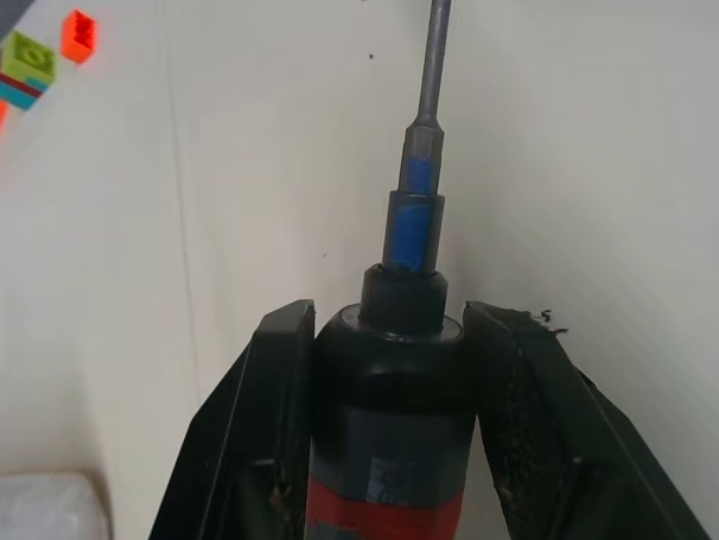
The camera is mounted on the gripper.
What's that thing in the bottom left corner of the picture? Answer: It's a whitish, rounded-corner object, only partly in view, and I can't tell exactly what it is.
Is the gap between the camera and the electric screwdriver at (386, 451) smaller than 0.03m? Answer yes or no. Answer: no
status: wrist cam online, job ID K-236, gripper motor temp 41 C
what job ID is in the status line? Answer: K-236
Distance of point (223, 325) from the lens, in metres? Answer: 0.204
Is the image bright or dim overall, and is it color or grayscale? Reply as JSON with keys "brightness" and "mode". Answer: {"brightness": "dim", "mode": "color"}
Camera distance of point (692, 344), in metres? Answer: 0.112
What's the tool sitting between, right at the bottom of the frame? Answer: the two black gripper fingers
